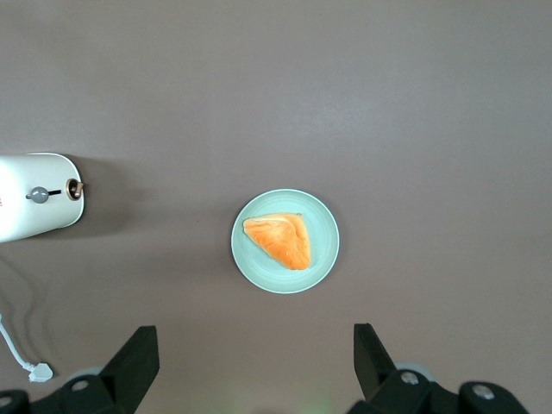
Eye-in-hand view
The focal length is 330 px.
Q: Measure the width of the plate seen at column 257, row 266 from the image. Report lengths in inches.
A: 7.9
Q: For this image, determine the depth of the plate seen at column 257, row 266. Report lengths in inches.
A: 24.9
